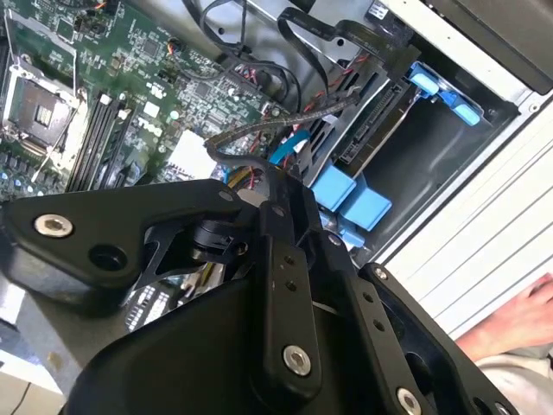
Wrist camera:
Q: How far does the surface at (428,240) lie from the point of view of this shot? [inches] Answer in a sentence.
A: The distance from the camera to the surface at (428,240) is 16.1 inches.
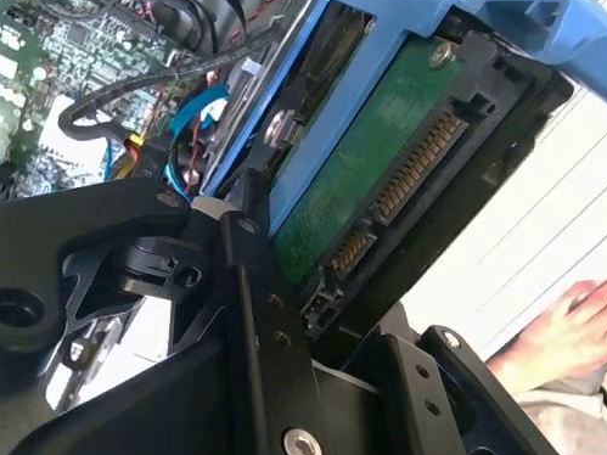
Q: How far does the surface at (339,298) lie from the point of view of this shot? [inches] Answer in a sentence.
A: The distance from the camera to the surface at (339,298) is 4.3 inches.
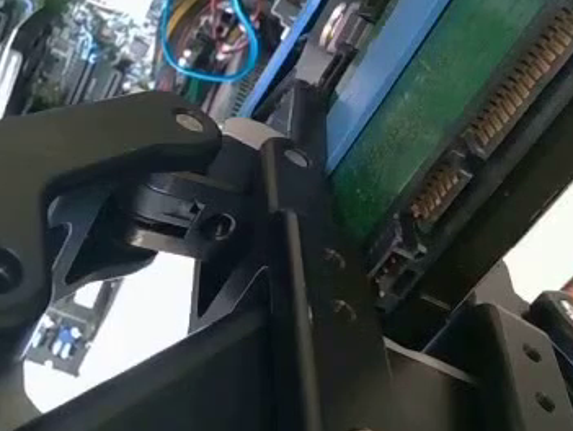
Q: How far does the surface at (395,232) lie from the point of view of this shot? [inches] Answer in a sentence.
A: The distance from the camera to the surface at (395,232) is 4.3 inches.
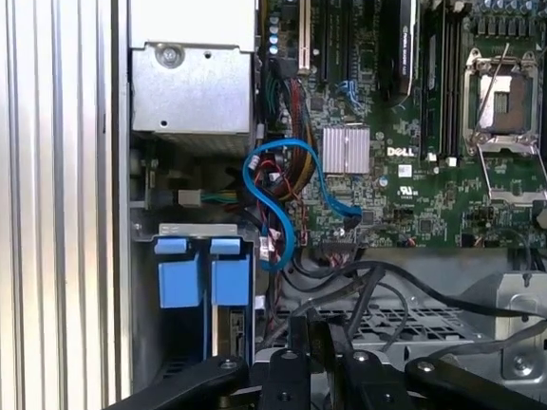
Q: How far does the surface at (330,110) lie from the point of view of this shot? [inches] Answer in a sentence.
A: The distance from the camera to the surface at (330,110) is 13.8 inches.
